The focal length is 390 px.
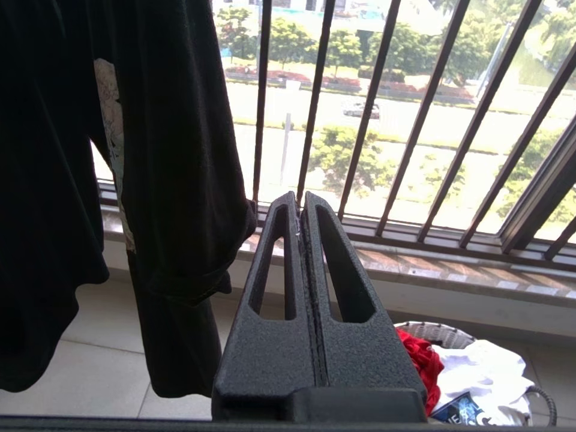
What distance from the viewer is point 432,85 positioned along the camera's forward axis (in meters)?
0.894

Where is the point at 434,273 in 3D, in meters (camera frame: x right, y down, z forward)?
(0.433, 0.171, 1.181)

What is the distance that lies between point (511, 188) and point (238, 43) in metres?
0.835

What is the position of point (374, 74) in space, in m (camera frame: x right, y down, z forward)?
(0.192, -0.317, 0.886)

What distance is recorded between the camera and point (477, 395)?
33.82 inches

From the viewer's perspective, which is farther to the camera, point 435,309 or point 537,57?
point 435,309

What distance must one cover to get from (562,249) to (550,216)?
0.130 m

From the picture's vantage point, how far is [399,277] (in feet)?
3.859

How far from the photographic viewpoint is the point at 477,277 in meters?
1.182

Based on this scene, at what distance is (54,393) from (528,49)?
1.478 m

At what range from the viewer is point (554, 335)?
4.299 feet

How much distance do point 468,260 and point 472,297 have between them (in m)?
0.114

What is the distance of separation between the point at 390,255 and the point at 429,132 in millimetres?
397

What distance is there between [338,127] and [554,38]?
0.474m

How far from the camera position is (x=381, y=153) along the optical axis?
1.057 meters

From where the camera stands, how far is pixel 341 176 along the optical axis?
3.661ft

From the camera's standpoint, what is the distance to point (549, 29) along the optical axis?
2.675 feet

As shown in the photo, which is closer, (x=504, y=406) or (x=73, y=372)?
(x=504, y=406)

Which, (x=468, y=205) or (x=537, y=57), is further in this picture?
(x=468, y=205)

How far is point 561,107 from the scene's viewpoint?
94.1 centimetres

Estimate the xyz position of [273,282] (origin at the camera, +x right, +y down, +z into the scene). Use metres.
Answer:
(-0.050, 0.216, 1.255)
